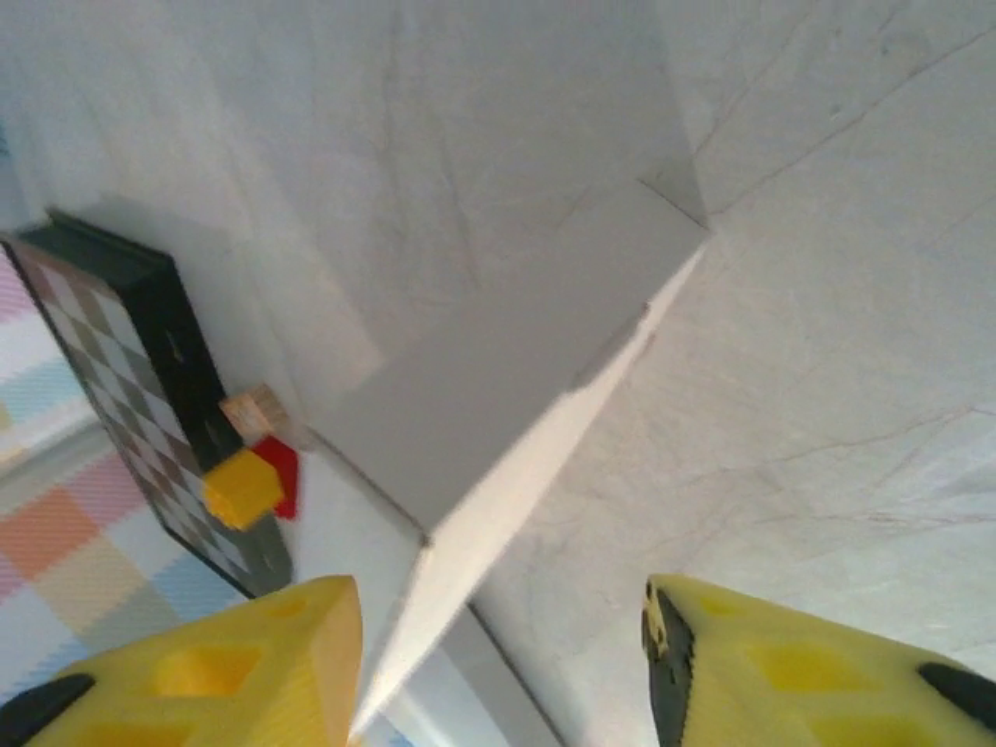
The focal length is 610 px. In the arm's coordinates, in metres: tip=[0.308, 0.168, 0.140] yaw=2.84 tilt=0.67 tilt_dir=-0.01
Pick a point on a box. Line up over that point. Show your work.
Box: pixel (498, 358)
Going straight down, the gripper lands at: (766, 281)
Gap right in the image ≈ -0.029 m
Gap up in the image ≈ 0.012 m, after correcting for the viewing angle (in raw pixels, the point is below the landing spot)
Image right, in the arm's axes = (cos(yaw), sin(yaw)) = (cos(2.84), sin(2.84)) = (-0.955, 0.297)
Image up, in the arm's axes = (-sin(yaw), cos(yaw)) = (-0.297, -0.955)
Move = gap right × image right + gap up × image up = -0.029 × (-0.955, 0.297) + 0.012 × (-0.297, -0.955) = (0.024, -0.020) m
Target = tip + move = (0.308, 0.168) + (0.024, -0.020) = (0.332, 0.148) m
Length of the move = √(0.024² + (-0.020)²) = 0.031 m
Lined up before moving (within 0.02 m)? 0.031 ≥ 0.02, so no
